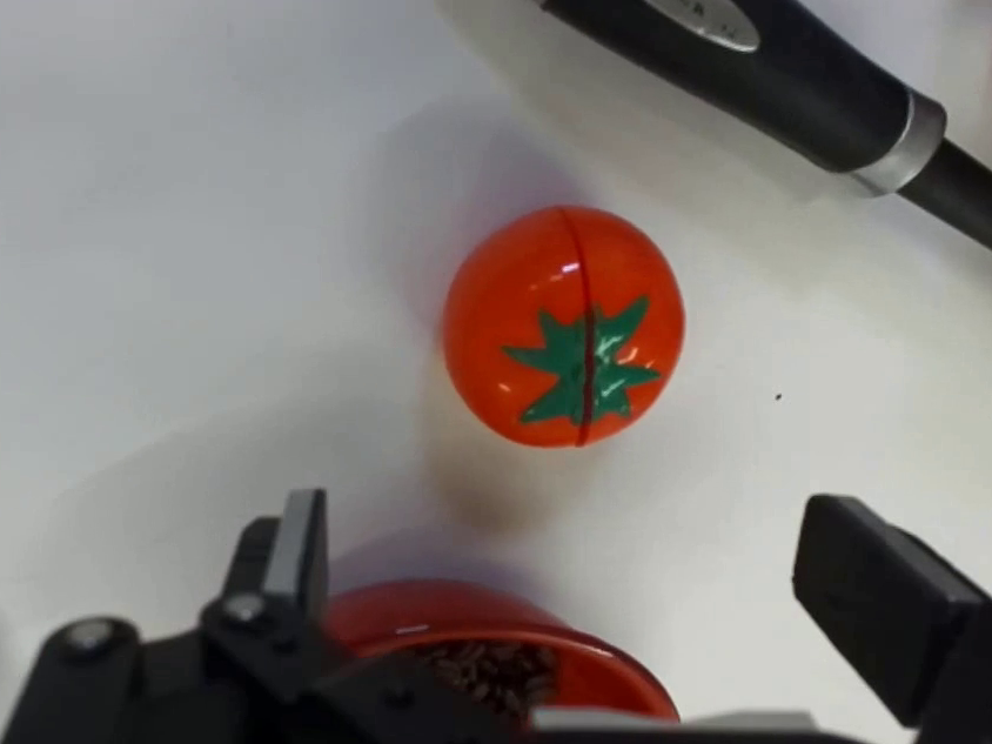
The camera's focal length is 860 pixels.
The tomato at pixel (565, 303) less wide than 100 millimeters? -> yes
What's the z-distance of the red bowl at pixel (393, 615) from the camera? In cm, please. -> 23.6 centimeters
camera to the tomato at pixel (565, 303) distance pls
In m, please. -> 0.192 meters
